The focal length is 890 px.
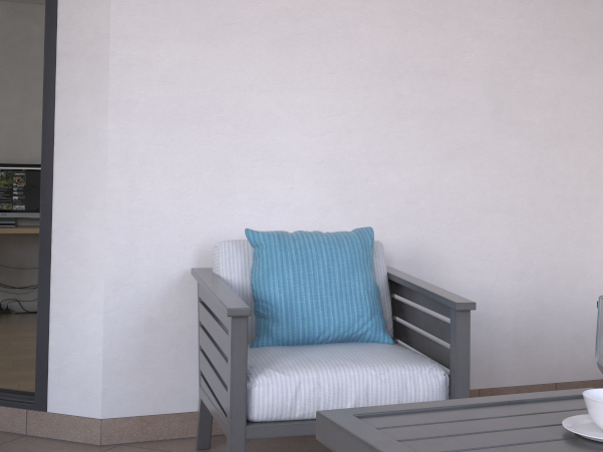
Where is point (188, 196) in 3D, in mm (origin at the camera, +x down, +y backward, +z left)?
(-113, -3440, 434)

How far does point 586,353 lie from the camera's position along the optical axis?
13.4 feet

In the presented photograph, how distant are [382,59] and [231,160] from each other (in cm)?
79

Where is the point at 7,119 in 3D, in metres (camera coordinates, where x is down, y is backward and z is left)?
(-0.93, -7.80, 2.55)

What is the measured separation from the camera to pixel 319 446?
11.0 feet

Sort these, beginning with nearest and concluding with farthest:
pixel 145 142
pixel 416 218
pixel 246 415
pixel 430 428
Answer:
pixel 430 428
pixel 246 415
pixel 145 142
pixel 416 218

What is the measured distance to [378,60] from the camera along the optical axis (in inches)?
145

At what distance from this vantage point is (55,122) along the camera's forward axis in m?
3.43

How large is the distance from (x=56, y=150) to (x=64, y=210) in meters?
0.23

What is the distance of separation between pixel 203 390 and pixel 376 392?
2.31 ft

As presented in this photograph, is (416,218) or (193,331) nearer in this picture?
(193,331)

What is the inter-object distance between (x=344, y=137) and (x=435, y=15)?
2.26 ft

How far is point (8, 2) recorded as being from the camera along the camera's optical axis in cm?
776

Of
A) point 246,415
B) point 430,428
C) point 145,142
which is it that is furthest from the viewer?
point 145,142

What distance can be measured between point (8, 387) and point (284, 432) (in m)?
2.61

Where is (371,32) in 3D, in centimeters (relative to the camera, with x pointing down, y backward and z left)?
(-81, -367, -29)

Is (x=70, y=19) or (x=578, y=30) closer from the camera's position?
(x=70, y=19)

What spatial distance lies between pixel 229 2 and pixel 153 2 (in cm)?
30

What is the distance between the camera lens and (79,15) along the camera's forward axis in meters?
3.38

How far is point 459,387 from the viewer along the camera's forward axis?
9.37ft

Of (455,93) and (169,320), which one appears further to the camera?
(455,93)

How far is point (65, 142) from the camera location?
3.41 metres

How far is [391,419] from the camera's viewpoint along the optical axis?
6.07ft
